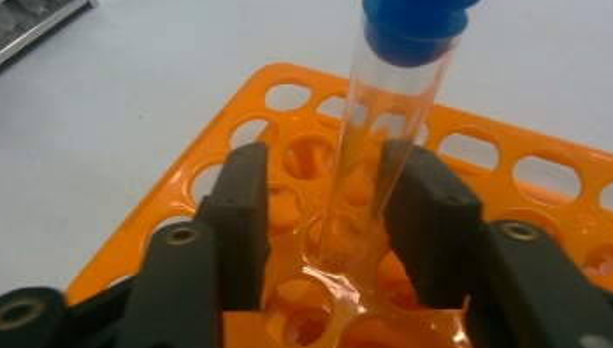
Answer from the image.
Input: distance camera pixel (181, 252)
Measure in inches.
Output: 2.6in
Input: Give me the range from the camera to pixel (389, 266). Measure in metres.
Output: 0.098m
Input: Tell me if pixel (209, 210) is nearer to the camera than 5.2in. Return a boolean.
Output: true
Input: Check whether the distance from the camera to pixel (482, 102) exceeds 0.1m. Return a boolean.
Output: true
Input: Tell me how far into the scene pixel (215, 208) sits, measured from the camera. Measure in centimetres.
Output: 7.4cm
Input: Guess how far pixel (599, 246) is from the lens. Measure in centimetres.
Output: 9.8cm
